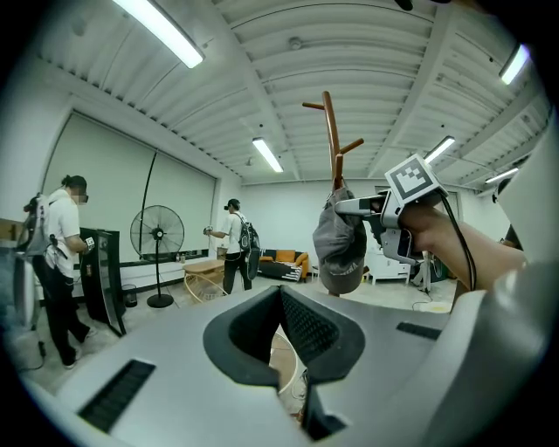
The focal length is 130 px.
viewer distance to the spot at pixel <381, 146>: 2.46 m
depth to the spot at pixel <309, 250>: 4.27 m
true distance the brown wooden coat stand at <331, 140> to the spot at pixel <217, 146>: 3.44 m
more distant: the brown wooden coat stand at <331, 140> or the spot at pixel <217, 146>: the spot at pixel <217, 146>
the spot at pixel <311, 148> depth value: 2.97 m
